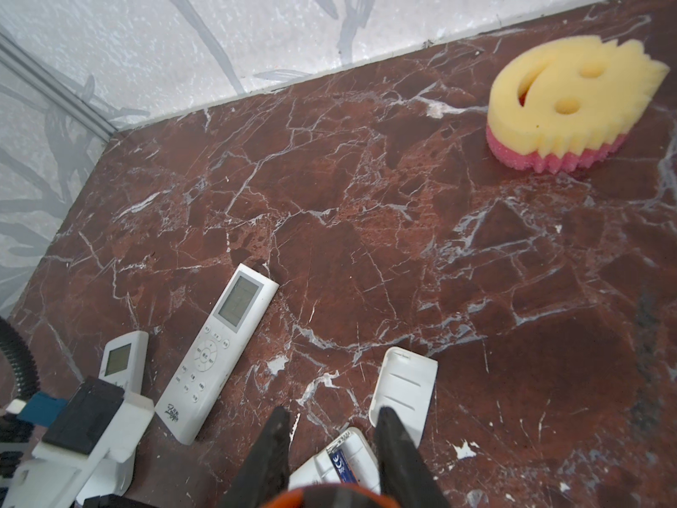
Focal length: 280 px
1. The surface at [74, 238]: more than 860 mm from the lens or not? True or false?
False
2. Distance from camera: which is greater, the surface at [626, 65] or the surface at [179, 312]?
The surface at [179, 312] is deeper.
3. Estimate how far from the lens the surface at [638, 62] is. Give it in millimeters.
213 mm from the camera.
4. what is distance of the surface at [21, 113] to the camera
Give it in millimeters.
Approximately 534 mm.
5. which is deeper the surface at [95, 421] or the surface at [333, 37]
The surface at [333, 37] is further.
6. Find the real distance, not the image one, between the surface at [21, 113] and the surface at [74, 238]. Give it in millimeters.
Approximately 276 mm.
